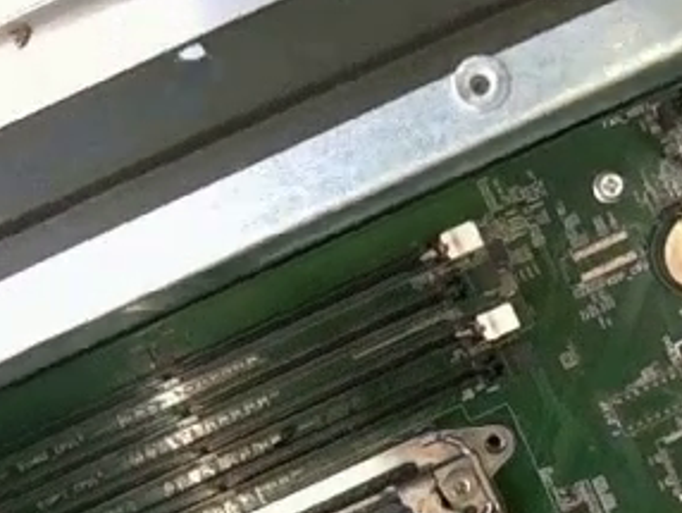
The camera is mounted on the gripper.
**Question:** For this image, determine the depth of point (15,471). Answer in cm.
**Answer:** 24.3cm

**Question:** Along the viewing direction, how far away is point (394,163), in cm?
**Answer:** 8.8cm

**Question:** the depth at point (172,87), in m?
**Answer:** 0.089m

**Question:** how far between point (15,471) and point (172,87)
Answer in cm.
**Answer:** 18.1cm

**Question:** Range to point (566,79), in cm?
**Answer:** 8.8cm

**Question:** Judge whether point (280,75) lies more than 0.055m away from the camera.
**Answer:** yep

